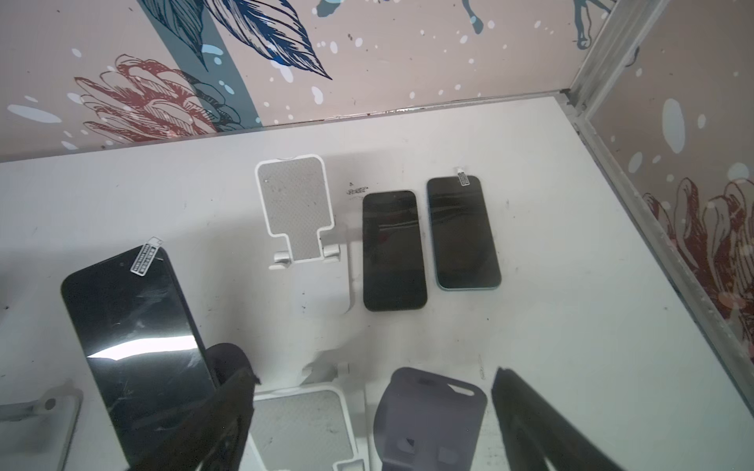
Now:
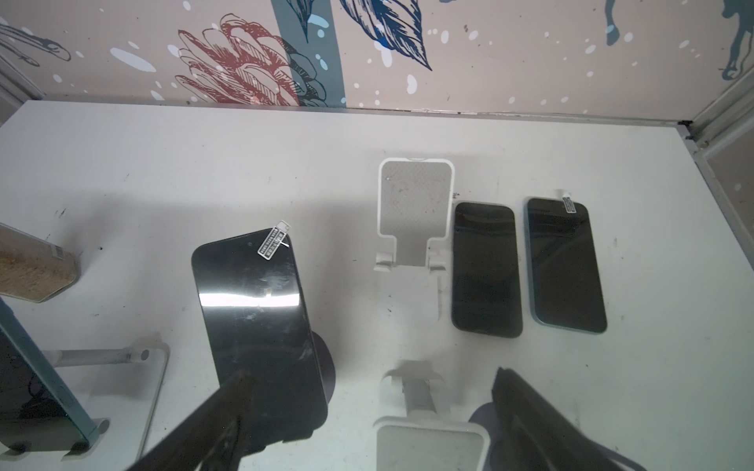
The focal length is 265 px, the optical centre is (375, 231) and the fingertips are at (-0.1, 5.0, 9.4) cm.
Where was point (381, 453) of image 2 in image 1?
[256, 434]
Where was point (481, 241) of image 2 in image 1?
[387, 226]
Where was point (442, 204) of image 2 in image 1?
[321, 195]
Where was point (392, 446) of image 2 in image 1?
[261, 423]
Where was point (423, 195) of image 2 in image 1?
[301, 190]
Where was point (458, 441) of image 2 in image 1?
[317, 402]
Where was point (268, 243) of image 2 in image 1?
[140, 260]
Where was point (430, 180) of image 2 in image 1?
[304, 175]
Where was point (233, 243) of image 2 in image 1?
[103, 266]
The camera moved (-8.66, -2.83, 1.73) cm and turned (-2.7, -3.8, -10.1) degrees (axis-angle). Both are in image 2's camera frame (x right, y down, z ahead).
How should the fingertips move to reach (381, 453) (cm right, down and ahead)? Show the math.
Match in image 1: (256, 434)
Lens distortion: small
Corrected for the turn = (256, 434) rotated by (2.7, 3.8, 10.1) degrees = (250, 389)
Disparity in x = 250 − 381 = -131 px
Pixels from centre = 250 − 375 = -125 px
Depth = (focal length × move right − pixels from centre × move ahead) ÷ disparity = (265 × (-8.66) − (-125) × 1.73) ÷ (-131) = (-2294.9 − (-216.25)) ÷ (-131) = -2078.65 ÷ (-131) = 15.9 cm
Right of the camera ≈ 0.3 cm
Down from the camera ≈ 12.5 cm
Offset = (right, down, depth) − fingertips = (0.3, 12.5, 15.9) − (-0.1, 5.0, 9.4) = (0.4, 7.5, 6.5) cm
Between the fingers? no
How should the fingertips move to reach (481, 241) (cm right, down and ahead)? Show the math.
Match in image 1: (387, 226)
Lens distortion: small
Corrected for the turn = (387, 226) rotated by (2.7, 3.8, 10.1) degrees = (406, 217)
Disparity in x = 406 − 481 = -75 px
Pixels from centre = 406 − 375 = 31 px
Depth = (focal length × move right − pixels from centre × move ahead) ÷ disparity = (265 × (-8.66) − 31 × 1.73) ÷ (-75) = (-2294.9 − 53.63) ÷ (-75) = -2348.53 ÷ (-75) = 31.3 cm
Right of the camera = (x − centre x) × depth ÷ focal length = (481 − 375) × 31.3 ÷ 265 = 12.5 cm
Down from the camera = (y − centre y) × depth ÷ focal length = (241 − 231) × 31.3 ÷ 265 = 1.2 cm
Offset = (right, down, depth) − fingertips = (12.5, 1.2, 31.3) − (-0.1, 5.0, 9.4) = (12.6, -3.8, 21.9) cm
Between the fingers? no
